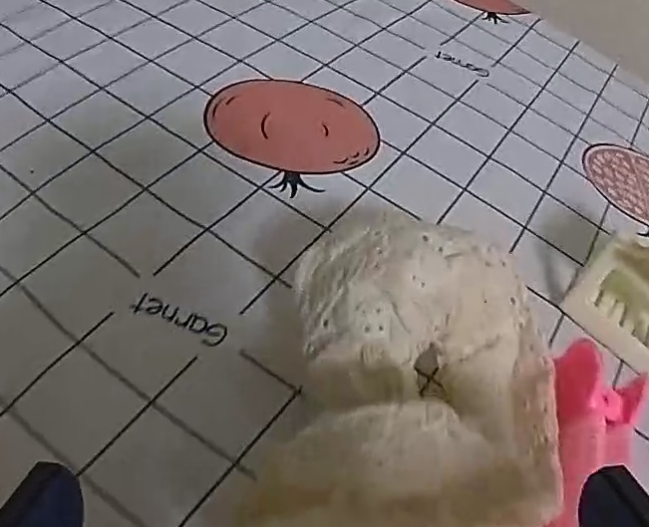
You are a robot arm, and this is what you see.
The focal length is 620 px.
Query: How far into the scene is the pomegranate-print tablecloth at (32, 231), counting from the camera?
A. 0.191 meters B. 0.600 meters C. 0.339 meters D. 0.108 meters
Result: A
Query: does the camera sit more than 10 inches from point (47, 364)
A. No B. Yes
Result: A
